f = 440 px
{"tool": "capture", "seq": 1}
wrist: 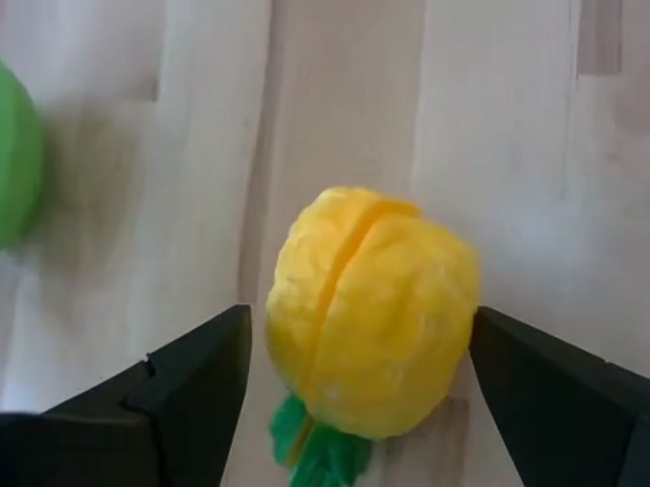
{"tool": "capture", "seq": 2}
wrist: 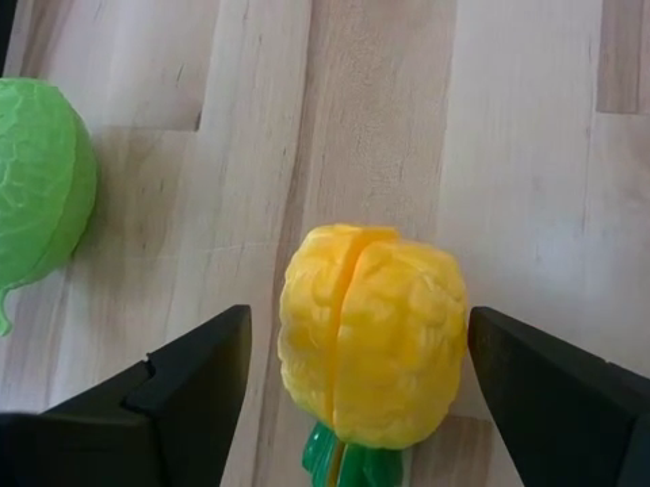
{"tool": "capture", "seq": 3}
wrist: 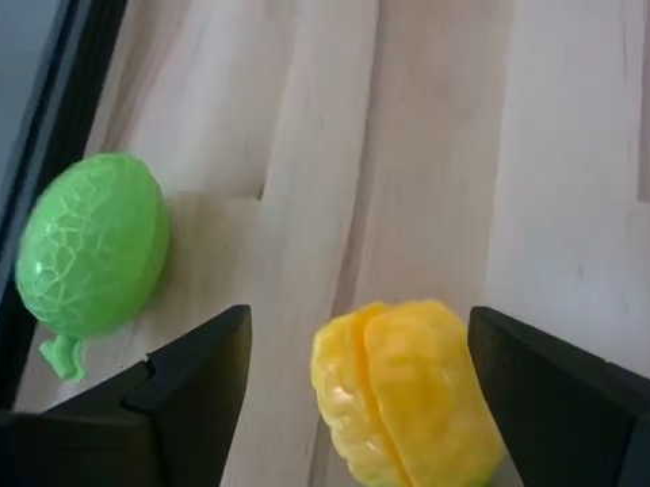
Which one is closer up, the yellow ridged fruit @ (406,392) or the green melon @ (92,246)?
Weighing the yellow ridged fruit @ (406,392) against the green melon @ (92,246) for camera distance, the nearer is the yellow ridged fruit.

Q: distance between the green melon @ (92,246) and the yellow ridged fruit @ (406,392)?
The yellow ridged fruit @ (406,392) lies at a distance from the green melon @ (92,246) of about 109 mm.

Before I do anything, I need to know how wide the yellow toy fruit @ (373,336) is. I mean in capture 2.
The physical width of the yellow toy fruit @ (373,336) comes out to 46 mm.

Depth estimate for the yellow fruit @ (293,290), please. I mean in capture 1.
Looking through the camera, the yellow fruit @ (293,290) is about 98 mm away.

